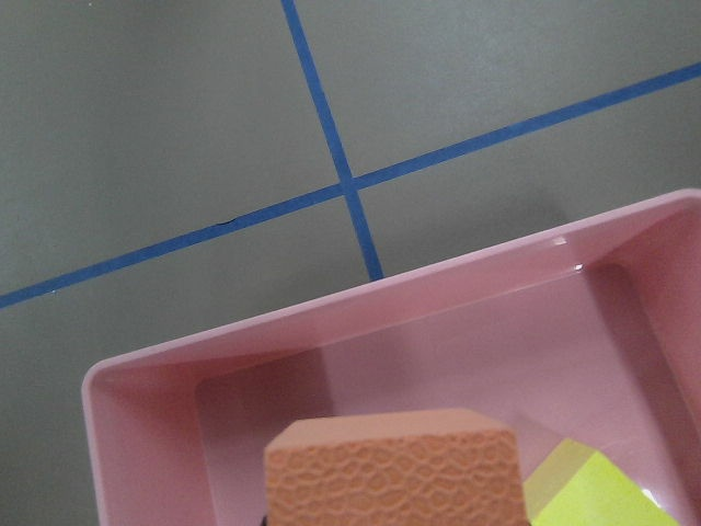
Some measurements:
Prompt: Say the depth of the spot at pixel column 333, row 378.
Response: approx. 33.4 cm

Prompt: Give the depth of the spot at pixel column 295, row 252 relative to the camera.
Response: approx. 36.2 cm

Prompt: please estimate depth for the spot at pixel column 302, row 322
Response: approx. 27.2 cm

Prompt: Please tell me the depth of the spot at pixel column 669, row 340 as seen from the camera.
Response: approx. 29.7 cm

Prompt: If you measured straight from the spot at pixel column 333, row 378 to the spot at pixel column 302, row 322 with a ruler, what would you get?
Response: approx. 7.8 cm

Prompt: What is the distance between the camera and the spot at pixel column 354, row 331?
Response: approx. 32.9 cm

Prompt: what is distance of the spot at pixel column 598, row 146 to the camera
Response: approx. 34.3 cm

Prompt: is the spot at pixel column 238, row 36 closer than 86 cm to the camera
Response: yes

